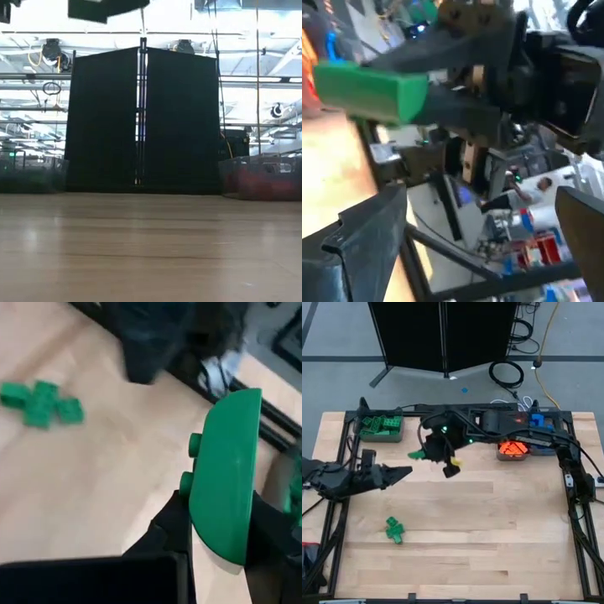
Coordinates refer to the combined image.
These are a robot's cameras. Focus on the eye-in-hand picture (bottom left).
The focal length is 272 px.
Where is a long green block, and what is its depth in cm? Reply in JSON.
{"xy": [226, 473], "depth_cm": 8.5}
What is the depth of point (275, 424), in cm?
55.8
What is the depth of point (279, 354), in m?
2.06
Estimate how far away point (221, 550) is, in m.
0.08
